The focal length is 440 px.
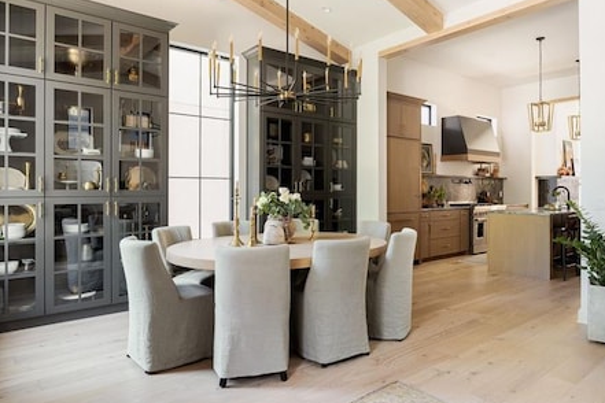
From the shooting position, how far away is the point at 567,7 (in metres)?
4.85

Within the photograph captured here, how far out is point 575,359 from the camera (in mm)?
2897

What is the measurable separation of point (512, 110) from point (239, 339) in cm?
788

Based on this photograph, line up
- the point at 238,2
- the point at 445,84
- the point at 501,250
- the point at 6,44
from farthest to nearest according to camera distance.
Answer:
the point at 445,84 → the point at 501,250 → the point at 238,2 → the point at 6,44

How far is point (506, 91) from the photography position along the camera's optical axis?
28.2ft

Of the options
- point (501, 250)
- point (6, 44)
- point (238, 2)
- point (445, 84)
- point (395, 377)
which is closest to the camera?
point (395, 377)

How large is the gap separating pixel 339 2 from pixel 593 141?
305 cm

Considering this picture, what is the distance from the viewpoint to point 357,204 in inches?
239

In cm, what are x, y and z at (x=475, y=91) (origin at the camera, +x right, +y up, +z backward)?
(334, 213, -821)

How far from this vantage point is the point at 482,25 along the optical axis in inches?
180

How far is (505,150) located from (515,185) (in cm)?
75

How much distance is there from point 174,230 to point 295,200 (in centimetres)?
119

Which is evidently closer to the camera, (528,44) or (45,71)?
(45,71)

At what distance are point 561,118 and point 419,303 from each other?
6.53m

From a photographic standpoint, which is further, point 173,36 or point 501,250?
point 501,250

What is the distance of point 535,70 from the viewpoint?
737 cm

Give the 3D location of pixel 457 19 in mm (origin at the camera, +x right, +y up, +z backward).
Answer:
(1735, 2028, -4752)

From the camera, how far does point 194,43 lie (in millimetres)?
5108

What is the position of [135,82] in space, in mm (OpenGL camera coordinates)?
(-1583, 1138, -4355)

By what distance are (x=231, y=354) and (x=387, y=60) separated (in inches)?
195

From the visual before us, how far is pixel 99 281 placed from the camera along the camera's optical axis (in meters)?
4.22

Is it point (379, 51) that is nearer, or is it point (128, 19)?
point (128, 19)

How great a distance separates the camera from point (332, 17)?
17.4 feet
